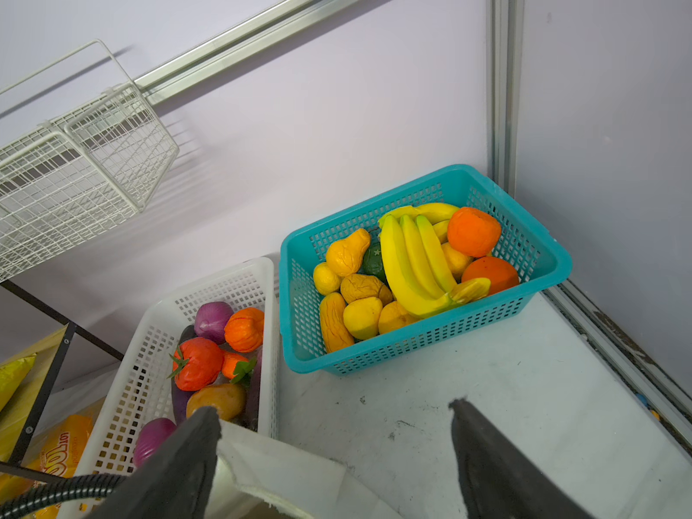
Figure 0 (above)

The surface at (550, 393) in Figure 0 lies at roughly 35.1 centimeters from the camera.
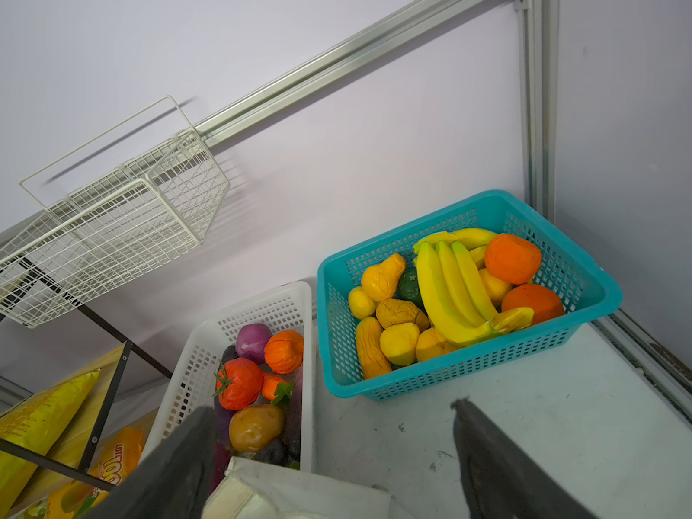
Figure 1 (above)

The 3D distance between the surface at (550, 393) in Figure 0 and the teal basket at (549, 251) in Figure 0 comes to 15.2 centimeters.
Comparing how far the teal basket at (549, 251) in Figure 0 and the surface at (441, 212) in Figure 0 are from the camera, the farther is the surface at (441, 212) in Figure 0.
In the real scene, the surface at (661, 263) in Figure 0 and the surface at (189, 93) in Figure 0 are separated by 57.2 centimeters, point to point.
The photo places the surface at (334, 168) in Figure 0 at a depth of 47.2 centimeters.
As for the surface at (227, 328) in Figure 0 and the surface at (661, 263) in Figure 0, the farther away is the surface at (227, 328) in Figure 0.
